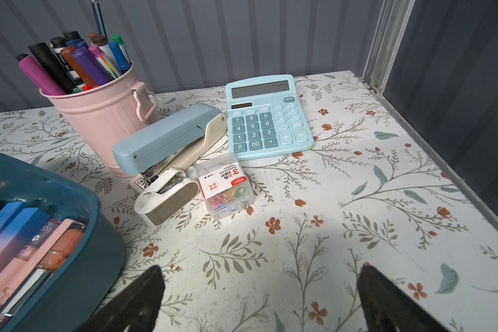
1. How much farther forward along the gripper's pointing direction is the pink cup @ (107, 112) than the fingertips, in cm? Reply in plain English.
Projected onto the approach axis, the distance from the fingertips to the pink cup @ (107, 112) comes to 15.7 cm.
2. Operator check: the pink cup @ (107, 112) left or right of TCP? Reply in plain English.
Horizontally, the pink cup @ (107, 112) is offset from the gripper to the left.
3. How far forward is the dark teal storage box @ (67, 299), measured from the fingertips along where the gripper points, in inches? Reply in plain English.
In the gripper's forward direction, the gap from the tips to the dark teal storage box @ (67, 299) measures 0.9 in.
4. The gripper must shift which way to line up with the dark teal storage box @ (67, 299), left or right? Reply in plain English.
Relative to the end effector, the dark teal storage box @ (67, 299) falls on the left.
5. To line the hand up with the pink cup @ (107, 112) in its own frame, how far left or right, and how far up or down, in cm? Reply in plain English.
In gripper coordinates, pointing the fingers straight at the pink cup @ (107, 112) calls for a shift of 17.5 cm left and 3.7 cm up.
